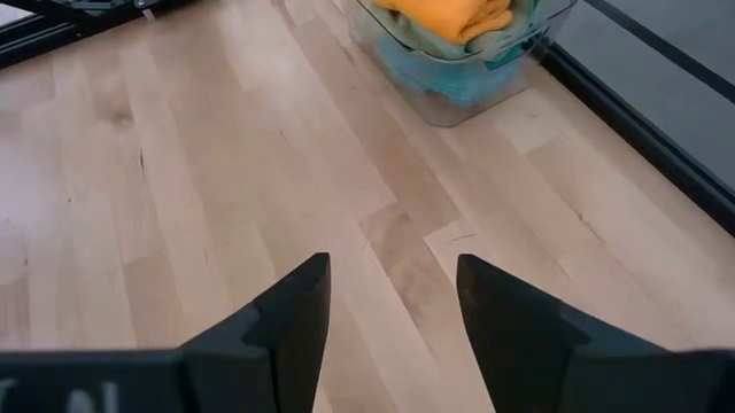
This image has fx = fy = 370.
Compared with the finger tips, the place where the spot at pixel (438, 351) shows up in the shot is lower.
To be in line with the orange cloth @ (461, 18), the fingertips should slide 8 cm to the right.
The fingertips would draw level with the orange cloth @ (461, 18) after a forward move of 30 cm.
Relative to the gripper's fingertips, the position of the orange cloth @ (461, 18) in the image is higher.
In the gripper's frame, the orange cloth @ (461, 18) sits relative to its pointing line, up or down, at 10 cm up.
